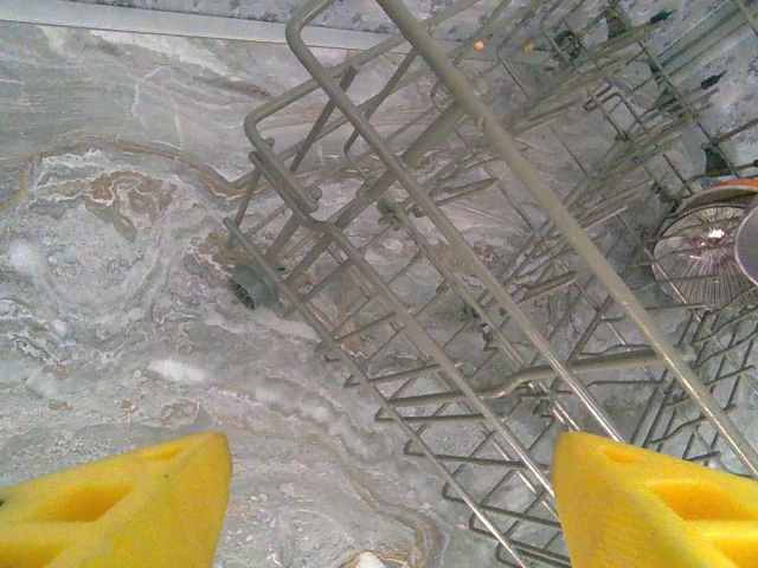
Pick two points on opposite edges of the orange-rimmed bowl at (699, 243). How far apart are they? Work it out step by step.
Physical size ≈ 12.3 cm
Opposite edges: (698, 305), (706, 188)
Size in the image = sqrt((706 - 698)^2 + (305 - 188)^2) = 117 px
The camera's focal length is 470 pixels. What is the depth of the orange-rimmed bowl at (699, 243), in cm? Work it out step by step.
Depth = focal length * physical size / size in the image = 470 * 12.3 / 117 = 49.4 cm
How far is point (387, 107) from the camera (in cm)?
42.6
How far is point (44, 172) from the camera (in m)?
0.29
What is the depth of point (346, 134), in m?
0.40
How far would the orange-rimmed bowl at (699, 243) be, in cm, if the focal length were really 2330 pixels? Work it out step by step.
Depth = focal length * physical size / size in the image = 2330 * 12.3 / 117 = 244.9 cm
